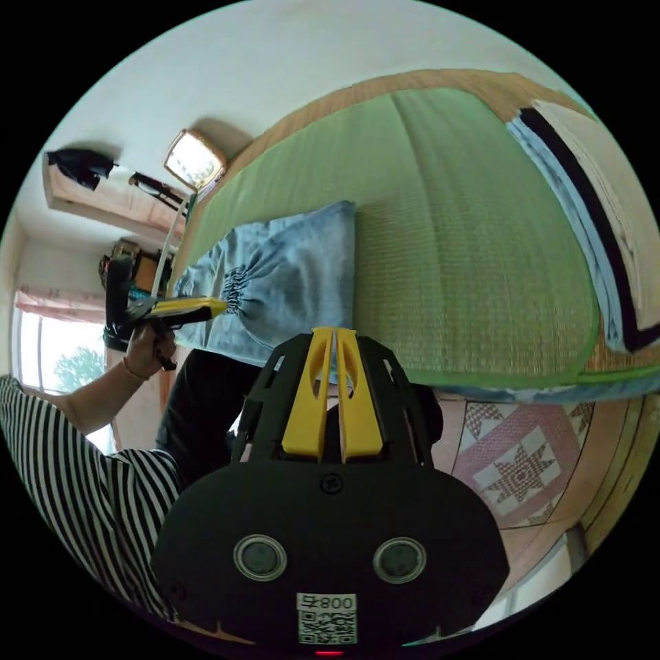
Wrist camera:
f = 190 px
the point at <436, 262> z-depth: 218 mm.
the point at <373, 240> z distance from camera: 265 mm.
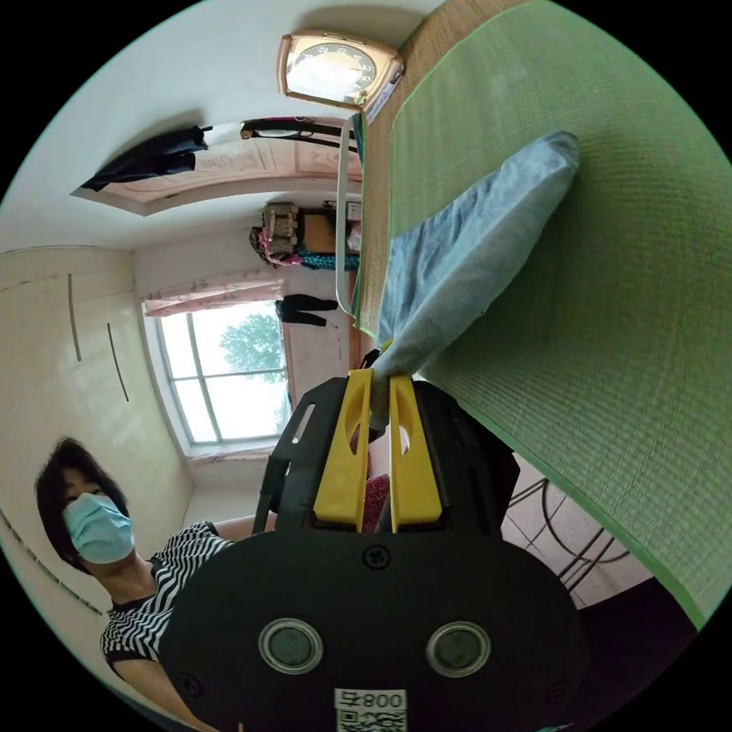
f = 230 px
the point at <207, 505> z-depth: 3068 mm.
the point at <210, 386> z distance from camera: 3389 mm.
